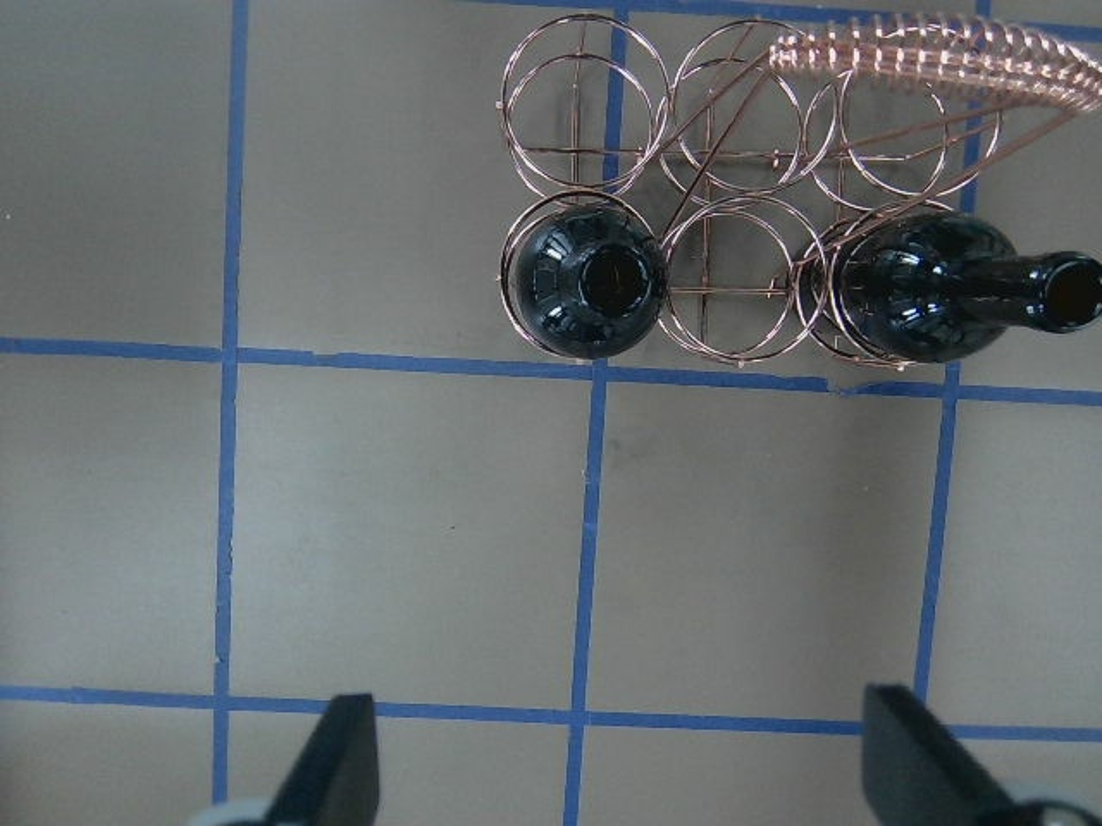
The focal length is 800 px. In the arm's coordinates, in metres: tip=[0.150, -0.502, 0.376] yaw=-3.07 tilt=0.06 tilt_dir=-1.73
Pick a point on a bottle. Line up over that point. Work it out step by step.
Bottle: at (935, 284)
Spot straight below the gripper: (567, 481)
Error right in the image ≈ 0.157 m
Error up in the image ≈ 0.106 m
Image right, in the arm's axes = (cos(yaw), sin(yaw)) = (cos(-3.07), sin(-3.07)) = (-0.997, -0.072)
Image up, in the arm's axes = (-sin(yaw), cos(yaw)) = (0.072, -0.997)
Move = error right × image right + error up × image up = 0.157 × (-0.997, -0.072) + 0.106 × (0.072, -0.997) = (-0.149, -0.117) m
Goal = tip + move = (0.150, -0.502) + (-0.149, -0.117) = (0.001, -0.619) m
Length of the move = √((-0.149)² + (-0.117)²) = 0.189 m
Already lined up (within 0.02 m)? 0.189 ≥ 0.02, so no
